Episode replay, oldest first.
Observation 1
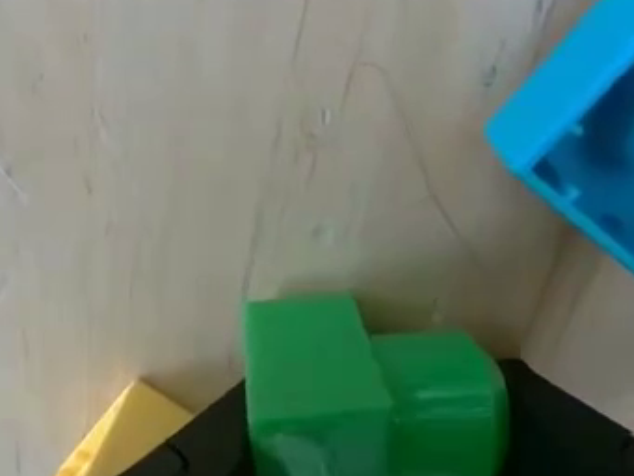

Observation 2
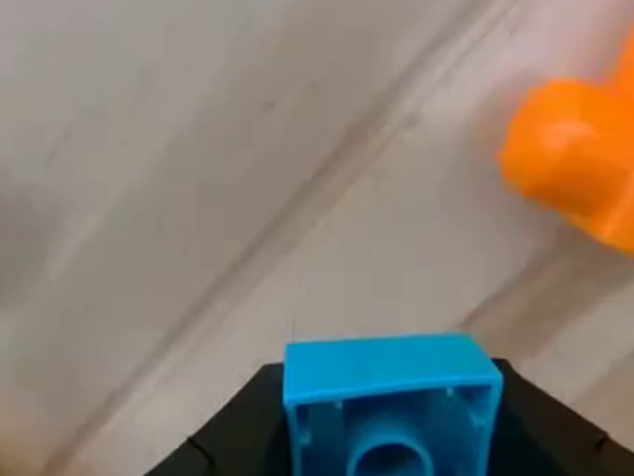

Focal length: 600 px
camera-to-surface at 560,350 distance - 165 mm
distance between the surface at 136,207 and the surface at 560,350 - 119 mm
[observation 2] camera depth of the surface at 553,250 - 155 mm
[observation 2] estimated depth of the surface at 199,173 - 145 mm
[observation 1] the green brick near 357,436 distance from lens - 73 mm
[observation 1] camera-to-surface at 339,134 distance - 93 mm
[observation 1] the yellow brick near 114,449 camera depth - 96 mm
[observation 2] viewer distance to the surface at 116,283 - 152 mm
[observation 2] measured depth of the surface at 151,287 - 153 mm
